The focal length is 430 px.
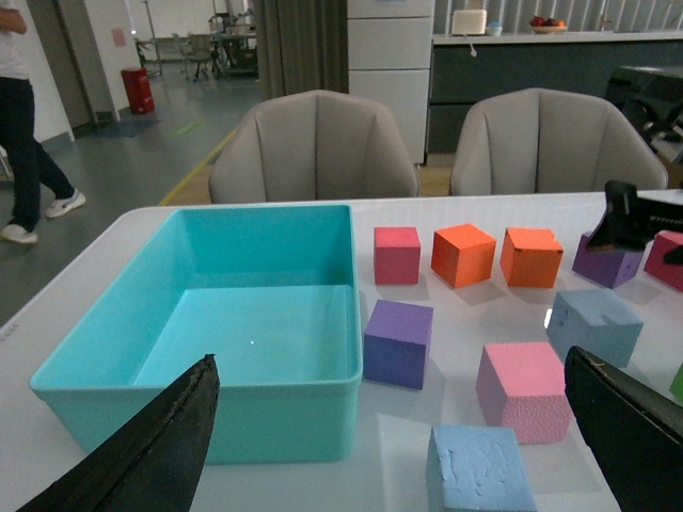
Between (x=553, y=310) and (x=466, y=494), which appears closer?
(x=466, y=494)

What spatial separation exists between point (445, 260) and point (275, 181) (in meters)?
0.584

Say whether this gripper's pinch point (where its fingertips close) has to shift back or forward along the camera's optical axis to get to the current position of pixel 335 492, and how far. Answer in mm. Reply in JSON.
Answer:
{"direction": "forward", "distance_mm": 228}

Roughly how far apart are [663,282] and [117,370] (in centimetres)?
67.3

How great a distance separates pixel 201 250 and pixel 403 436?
0.378m

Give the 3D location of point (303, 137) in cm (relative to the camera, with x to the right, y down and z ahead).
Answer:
(-9.1, -30.1, 102.9)

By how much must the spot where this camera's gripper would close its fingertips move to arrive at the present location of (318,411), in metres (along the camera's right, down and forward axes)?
(-0.025, 0.087, 0.207)

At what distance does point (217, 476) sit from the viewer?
1.126ft

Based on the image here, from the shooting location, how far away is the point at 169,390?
0.278 feet

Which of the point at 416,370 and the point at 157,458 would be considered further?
the point at 416,370

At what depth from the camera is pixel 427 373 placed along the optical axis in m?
0.437

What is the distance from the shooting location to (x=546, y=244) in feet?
1.772

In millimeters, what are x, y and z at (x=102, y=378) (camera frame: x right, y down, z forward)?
(-214, 105, 379)

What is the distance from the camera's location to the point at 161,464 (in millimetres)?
74

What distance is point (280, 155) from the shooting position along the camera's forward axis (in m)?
1.021

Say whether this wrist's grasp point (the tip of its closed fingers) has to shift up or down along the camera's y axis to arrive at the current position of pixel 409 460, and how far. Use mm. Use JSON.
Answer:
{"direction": "down", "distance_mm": 144}

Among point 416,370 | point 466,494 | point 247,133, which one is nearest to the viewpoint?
point 466,494

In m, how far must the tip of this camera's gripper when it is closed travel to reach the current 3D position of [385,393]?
0.334

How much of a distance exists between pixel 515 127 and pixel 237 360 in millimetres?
921

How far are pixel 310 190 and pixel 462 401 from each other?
75.6 cm

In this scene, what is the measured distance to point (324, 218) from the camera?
572 millimetres

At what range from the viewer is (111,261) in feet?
2.163

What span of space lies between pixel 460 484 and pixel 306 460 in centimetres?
13.3

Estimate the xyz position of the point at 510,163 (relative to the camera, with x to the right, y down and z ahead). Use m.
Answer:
(0.420, -0.244, 1.054)

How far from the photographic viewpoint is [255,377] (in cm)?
44.0

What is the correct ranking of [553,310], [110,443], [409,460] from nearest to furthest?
[110,443]
[409,460]
[553,310]

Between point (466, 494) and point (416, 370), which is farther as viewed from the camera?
point (416, 370)
